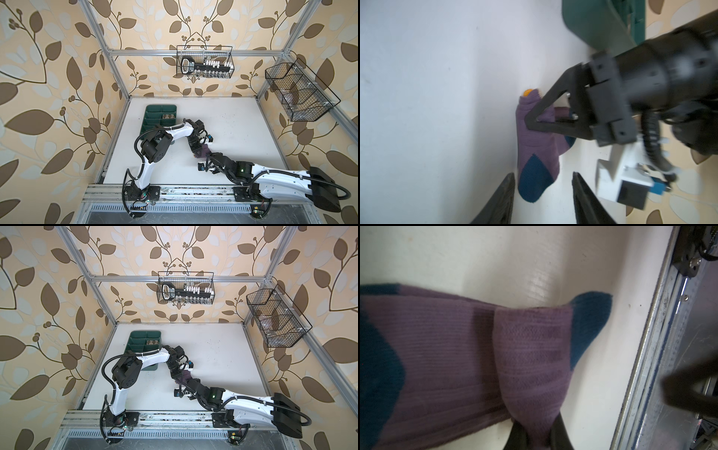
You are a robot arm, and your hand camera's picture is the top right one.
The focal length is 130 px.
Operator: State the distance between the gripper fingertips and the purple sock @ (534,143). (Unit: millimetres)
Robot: 59 millimetres
